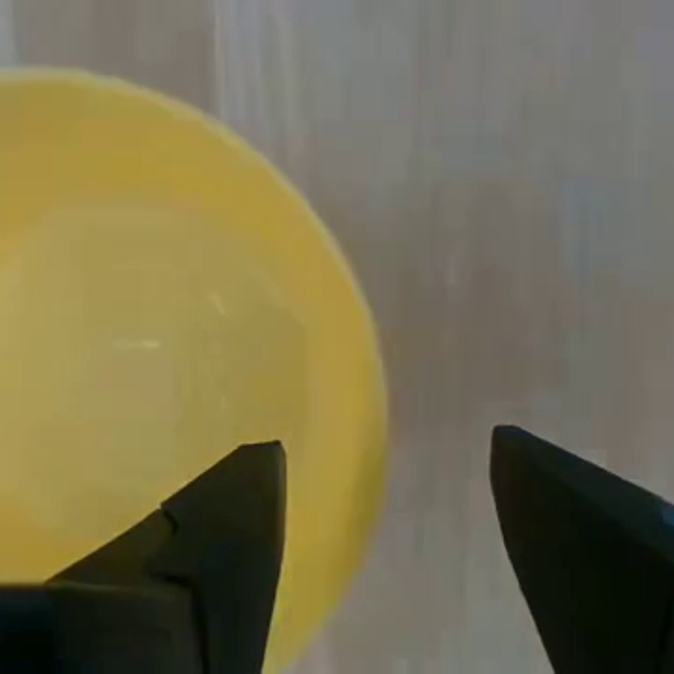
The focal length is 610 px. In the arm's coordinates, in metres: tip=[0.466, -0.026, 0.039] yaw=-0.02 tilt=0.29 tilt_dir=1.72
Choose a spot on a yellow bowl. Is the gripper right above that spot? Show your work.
Yellow bowl: pixel (49, 309)
Where the gripper would land: (377, 409)
Offset right in the image ≈ -0.082 m
Offset up in the image ≈ 0.024 m
Image right, in the arm's axes = (cos(yaw), sin(yaw)) = (cos(-0.02), sin(-0.02)) = (1.000, -0.020)
Image up, in the arm's axes = (-sin(yaw), cos(yaw)) = (0.020, 1.000)
Move = offset right × image right + offset up × image up = -0.082 × (1.000, -0.020) + 0.024 × (0.020, 1.000) = (-0.082, 0.026) m
New position = tip + move = (0.466, -0.026) + (-0.082, 0.026) = (0.384, 0.000) m
Distance to move = √((-0.082)² + 0.026²) = 0.086 m
Lined up (within 0.02 m)? 0.086 ≥ 0.02, so no
